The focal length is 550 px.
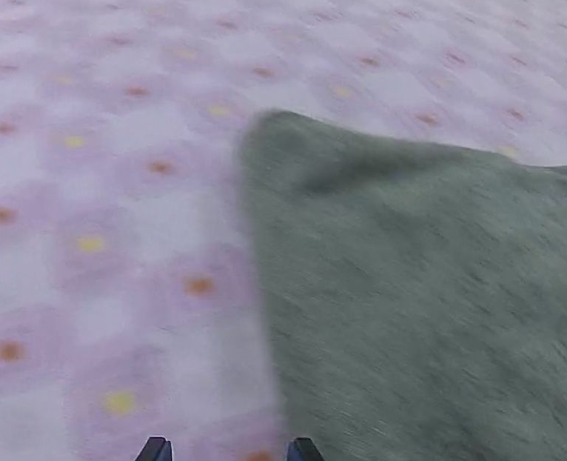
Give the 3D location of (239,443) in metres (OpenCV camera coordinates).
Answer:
(-0.014, 0.071, 0.176)

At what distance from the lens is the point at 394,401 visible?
0.176m

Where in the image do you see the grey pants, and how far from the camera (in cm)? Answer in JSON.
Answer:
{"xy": [506, 299], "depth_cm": 20.9}

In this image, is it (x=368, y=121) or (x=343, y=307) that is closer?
(x=343, y=307)

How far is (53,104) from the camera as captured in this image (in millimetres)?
315

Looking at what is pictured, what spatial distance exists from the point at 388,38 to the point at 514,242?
0.253 m

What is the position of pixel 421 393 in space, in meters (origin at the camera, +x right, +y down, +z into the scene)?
(0.048, 0.053, 0.178)

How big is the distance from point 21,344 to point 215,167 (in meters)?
0.131

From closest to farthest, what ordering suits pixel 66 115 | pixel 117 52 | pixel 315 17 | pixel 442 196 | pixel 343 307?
pixel 343 307 → pixel 442 196 → pixel 66 115 → pixel 117 52 → pixel 315 17

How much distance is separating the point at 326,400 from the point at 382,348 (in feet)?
0.089

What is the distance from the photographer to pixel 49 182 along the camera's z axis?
262 mm

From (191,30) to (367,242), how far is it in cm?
25.6

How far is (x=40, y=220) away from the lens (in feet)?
0.799

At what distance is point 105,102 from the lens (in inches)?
12.54

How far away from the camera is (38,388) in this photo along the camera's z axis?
0.184 m

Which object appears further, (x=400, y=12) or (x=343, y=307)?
(x=400, y=12)

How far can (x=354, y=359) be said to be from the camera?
0.184m

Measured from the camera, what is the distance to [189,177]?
0.894 feet
